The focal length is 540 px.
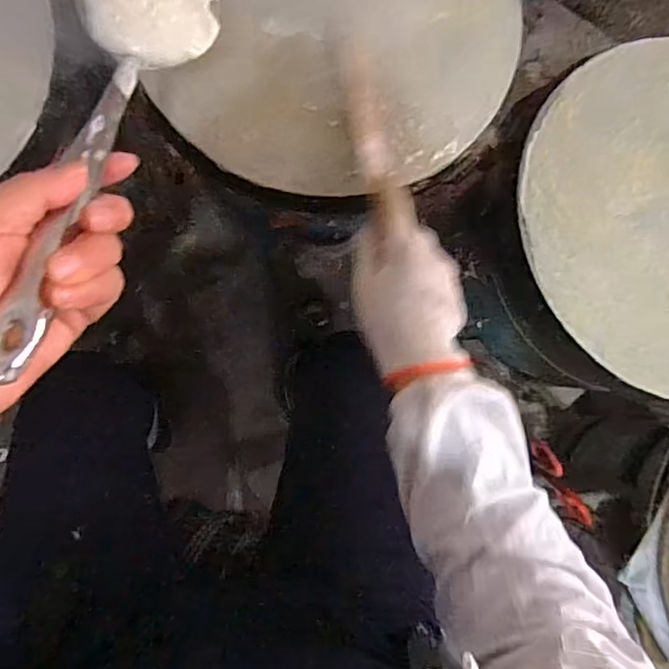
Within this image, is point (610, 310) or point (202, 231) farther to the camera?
point (202, 231)

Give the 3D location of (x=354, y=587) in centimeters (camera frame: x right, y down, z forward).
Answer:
(2.1, 28.4, 65.1)

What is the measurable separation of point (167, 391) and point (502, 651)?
0.882 meters

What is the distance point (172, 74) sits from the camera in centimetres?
48.5

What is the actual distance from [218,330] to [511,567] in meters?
0.865

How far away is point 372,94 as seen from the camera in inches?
19.52

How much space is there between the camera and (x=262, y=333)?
3.735ft

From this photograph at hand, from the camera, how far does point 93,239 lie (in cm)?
22.9

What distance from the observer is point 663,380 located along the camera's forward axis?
55.2 centimetres

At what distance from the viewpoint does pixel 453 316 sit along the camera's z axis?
1.474 feet

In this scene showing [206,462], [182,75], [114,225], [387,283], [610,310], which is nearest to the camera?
[114,225]

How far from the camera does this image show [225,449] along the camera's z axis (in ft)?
3.602

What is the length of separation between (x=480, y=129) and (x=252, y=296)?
0.706 metres

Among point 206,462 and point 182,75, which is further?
point 206,462

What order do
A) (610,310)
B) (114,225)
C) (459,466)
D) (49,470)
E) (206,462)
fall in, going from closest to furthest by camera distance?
(114,225) → (459,466) → (610,310) → (49,470) → (206,462)

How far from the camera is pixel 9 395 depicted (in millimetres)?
222

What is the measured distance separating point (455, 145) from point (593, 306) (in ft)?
0.687

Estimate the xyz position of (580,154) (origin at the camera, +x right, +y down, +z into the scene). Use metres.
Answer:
(0.253, -0.186, 0.550)

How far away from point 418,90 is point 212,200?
27.18 inches

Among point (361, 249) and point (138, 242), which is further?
point (138, 242)

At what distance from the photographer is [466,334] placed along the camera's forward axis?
787 mm

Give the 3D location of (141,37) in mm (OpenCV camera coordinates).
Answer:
(-137, -209, 360)

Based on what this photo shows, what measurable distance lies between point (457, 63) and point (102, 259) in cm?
42.9
